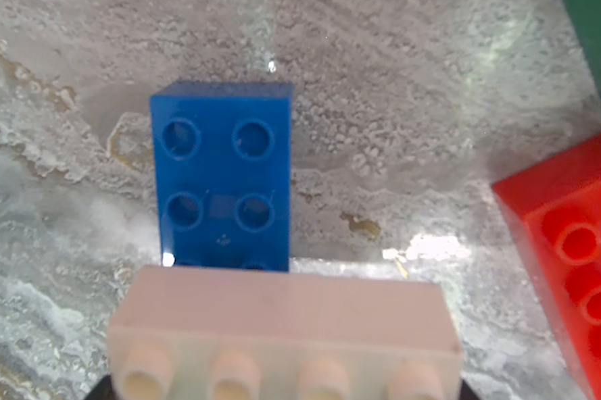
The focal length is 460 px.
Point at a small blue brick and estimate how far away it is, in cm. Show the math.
Position in the image: (222, 126)
Endpoints: (156, 174), (290, 177)
Size in the image = sqrt((290 - 156)**2 + (177 - 174)**2) = 134 px
Real size ~ 3.1 cm
Distance from the camera = focal length * real size / size in the image = 460 * 3.1 / 134 = 10.6 cm
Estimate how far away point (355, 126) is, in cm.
12.0
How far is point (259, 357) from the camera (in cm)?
8.1
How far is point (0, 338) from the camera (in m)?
0.146
